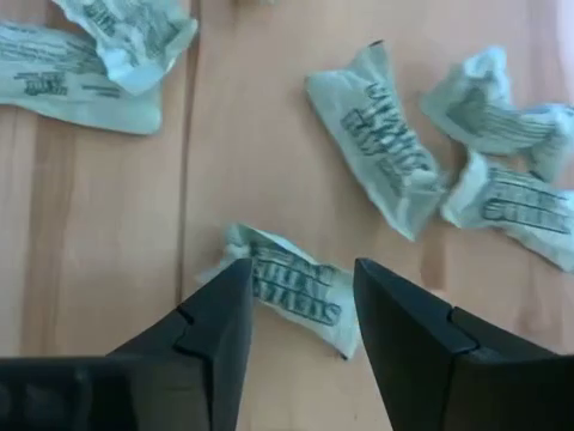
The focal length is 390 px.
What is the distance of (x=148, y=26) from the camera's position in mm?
113

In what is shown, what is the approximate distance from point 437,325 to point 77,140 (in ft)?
0.36

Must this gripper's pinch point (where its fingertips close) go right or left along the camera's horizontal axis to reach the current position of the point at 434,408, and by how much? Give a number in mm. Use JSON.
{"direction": "right", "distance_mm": 18}

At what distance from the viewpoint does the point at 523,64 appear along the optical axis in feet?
0.46

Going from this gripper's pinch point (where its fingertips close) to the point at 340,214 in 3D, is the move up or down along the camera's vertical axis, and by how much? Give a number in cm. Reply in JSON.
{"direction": "up", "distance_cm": 1.8}

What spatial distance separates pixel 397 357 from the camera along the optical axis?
0.08 m

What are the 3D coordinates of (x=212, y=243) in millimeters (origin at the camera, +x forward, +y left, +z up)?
(119, 23, -9)

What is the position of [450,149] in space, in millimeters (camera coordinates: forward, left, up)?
(132, -54, 22)

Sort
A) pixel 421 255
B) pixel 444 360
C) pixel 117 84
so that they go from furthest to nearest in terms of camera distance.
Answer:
1. pixel 421 255
2. pixel 117 84
3. pixel 444 360

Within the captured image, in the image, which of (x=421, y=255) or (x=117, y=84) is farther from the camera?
(x=421, y=255)

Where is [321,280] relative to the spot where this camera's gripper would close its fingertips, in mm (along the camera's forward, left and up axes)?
(5, -3, -1)

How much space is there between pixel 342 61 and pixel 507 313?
101mm

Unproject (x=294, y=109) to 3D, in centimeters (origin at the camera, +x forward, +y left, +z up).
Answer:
(12.6, -0.2, 3.4)

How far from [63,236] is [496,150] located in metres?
0.14

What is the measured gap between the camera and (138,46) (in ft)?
0.36

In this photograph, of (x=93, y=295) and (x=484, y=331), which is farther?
(x=93, y=295)

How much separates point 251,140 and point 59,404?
0.10 m

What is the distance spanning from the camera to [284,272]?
11.3cm

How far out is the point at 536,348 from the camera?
0.06m

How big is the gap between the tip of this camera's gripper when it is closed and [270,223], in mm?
24

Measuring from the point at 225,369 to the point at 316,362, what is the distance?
5.6cm

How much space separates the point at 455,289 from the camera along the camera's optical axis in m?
0.13

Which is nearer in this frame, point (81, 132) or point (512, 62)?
point (81, 132)

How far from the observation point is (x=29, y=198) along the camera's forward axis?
0.366ft

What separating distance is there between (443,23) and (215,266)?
0.11m

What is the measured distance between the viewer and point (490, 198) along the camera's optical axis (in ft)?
0.41

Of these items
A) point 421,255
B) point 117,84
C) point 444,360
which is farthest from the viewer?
point 421,255
